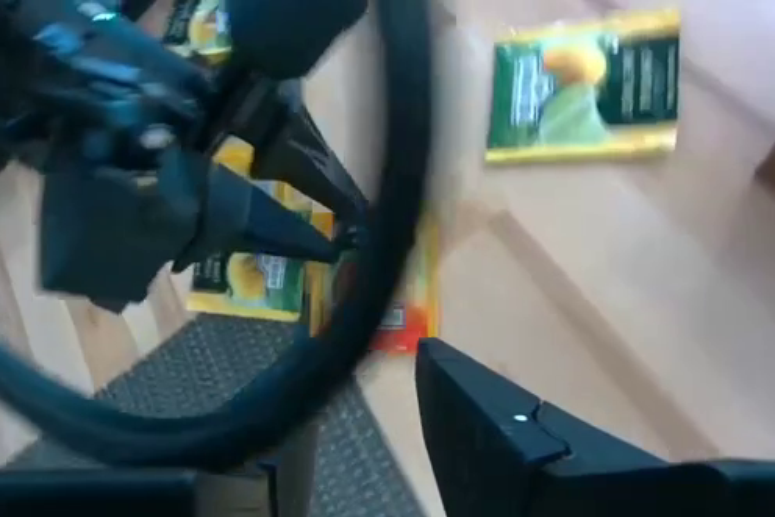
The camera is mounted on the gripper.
To aim directly at the green sachet at pixel column 586, row 86, the end effector must shift, in its own camera frame, up.
The side-to-side move that centers the gripper on the green sachet at pixel column 586, row 86 is eleven centimetres to the right.
Measured along the approach axis, the fingertips are short of the green sachet at pixel column 586, row 86 by fifteen centimetres.
